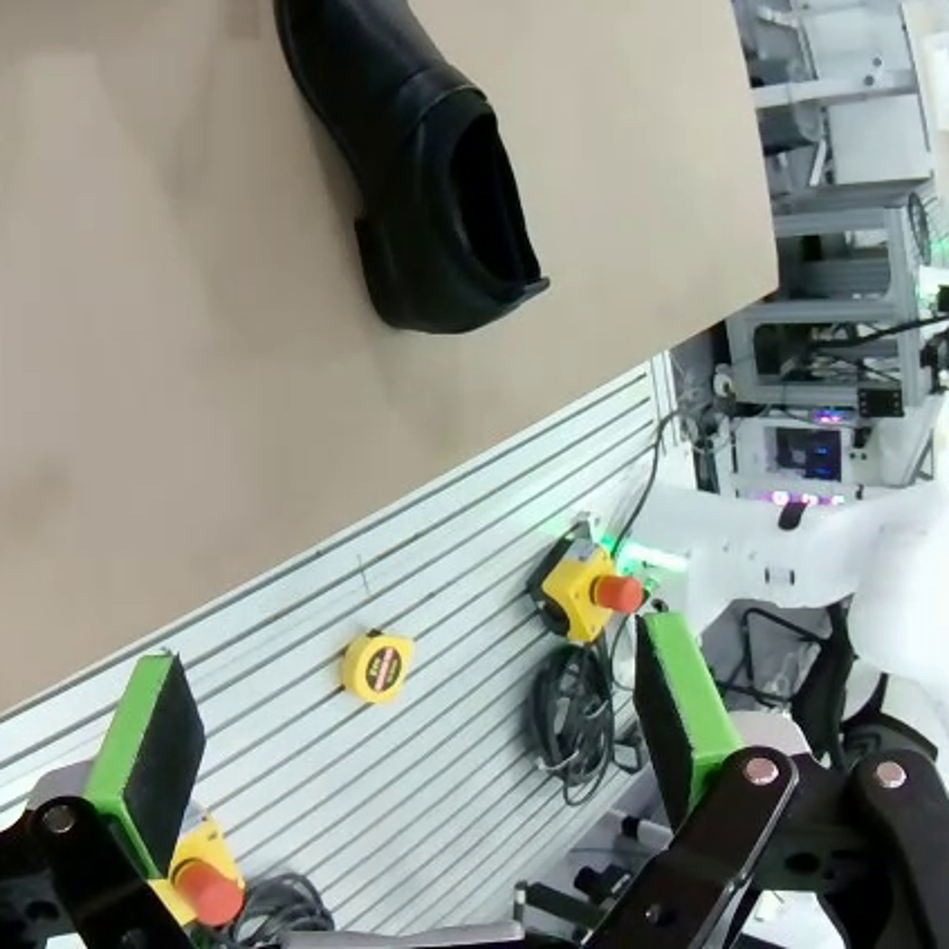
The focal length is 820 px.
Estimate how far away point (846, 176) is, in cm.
338.0
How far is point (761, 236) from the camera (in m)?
0.871
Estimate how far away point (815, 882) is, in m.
0.086
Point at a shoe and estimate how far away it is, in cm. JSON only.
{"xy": [409, 122], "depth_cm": 40.3}
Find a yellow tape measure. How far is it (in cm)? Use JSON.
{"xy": [380, 665], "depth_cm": 66.3}
